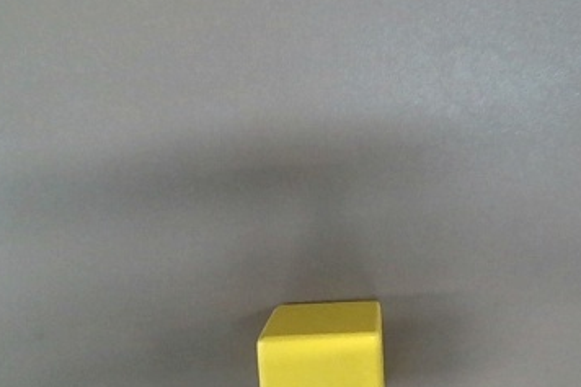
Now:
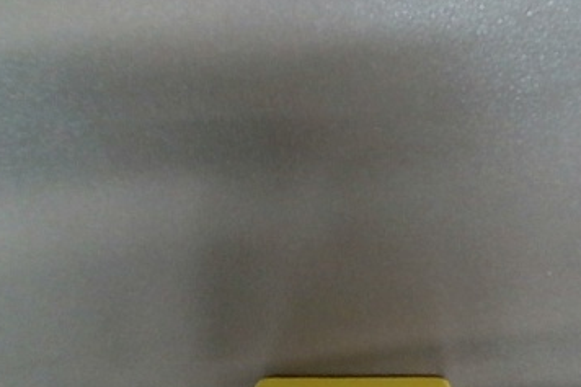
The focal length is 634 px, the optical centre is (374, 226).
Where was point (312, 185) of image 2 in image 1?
[304, 196]
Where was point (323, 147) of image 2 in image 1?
[309, 177]
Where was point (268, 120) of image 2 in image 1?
[281, 164]
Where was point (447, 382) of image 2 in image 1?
[380, 298]
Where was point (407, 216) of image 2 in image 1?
[353, 210]
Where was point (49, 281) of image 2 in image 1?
[169, 253]
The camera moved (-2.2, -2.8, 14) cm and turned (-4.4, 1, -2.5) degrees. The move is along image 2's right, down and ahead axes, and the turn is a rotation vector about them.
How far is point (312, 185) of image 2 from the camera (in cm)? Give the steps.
Same point in image 1: (304, 196)
Lens distortion: small
Corrected for the turn = (304, 196) rotated by (4.4, -1, 2.5) degrees = (295, 144)
Parallax in y = 144 − 185 = -41 px
Pixels from centre = 144 − 226 = -82 px
Depth = (focal length × move down − pixels from centre × move ahead) / parallax = (634 × (-2.8) − (-82) × 14) / (-41) = (-1775.2 − (-1148)) / (-41) = -627.2 / (-41) = 15.3 cm
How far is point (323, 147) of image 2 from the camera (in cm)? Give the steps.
Same point in image 1: (309, 177)
Lens distortion: small
Corrected for the turn = (309, 177) rotated by (4.4, -1, 2.5) degrees = (300, 124)
Parallax in x = 300 − 323 = -23 px
Pixels from centre = 300 − 374 = -74 px
Depth = (focal length × move right − pixels from centre × move ahead) / parallax = (634 × (-2.2) − (-74) × 14) / (-23) = (-1394.8 − (-1036)) / (-23) = -358.8 / (-23) = 15.6 cm
